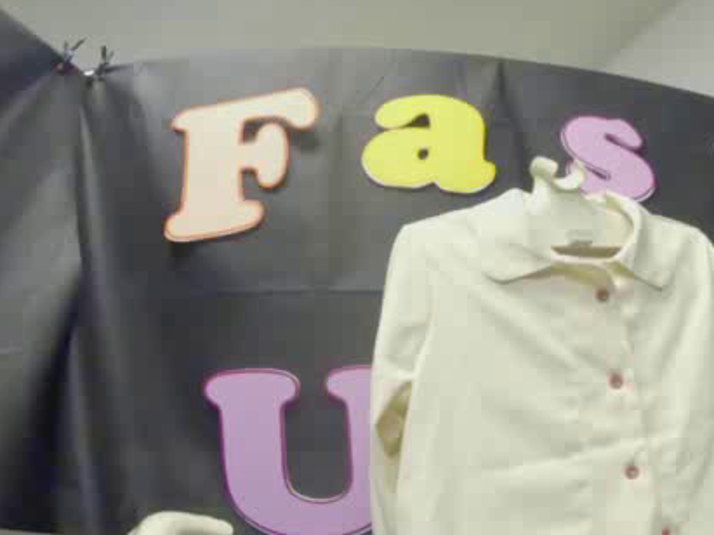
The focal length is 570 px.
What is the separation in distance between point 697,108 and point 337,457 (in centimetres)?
116.5

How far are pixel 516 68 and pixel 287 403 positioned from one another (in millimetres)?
909

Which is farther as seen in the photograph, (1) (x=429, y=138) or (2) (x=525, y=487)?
(1) (x=429, y=138)

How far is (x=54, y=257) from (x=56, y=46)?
2.459ft

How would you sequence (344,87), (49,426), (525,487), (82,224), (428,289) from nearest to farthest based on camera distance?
(525,487), (428,289), (49,426), (82,224), (344,87)

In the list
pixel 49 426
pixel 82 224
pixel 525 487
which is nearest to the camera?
pixel 525 487

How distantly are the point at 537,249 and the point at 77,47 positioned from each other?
106.0cm

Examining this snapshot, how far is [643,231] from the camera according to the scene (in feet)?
2.059

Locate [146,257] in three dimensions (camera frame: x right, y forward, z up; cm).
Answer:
(-36.4, 95.2, 3.3)

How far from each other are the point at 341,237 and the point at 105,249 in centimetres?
41.7

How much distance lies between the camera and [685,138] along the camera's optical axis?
108.0 centimetres

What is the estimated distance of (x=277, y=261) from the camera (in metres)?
0.947

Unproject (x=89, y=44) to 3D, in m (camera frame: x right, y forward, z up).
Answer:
(-0.614, 1.117, 0.622)

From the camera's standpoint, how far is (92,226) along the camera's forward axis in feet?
3.143

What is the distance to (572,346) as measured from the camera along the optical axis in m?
0.559

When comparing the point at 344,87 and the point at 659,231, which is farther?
the point at 344,87

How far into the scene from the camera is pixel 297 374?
2.898ft

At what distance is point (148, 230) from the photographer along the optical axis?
38.13 inches

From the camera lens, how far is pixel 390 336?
569mm

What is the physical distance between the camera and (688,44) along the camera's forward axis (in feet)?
5.791

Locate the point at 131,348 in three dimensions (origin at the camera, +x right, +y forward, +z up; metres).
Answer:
(-0.380, 0.897, -0.137)

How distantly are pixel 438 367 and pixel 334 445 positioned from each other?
0.375 m
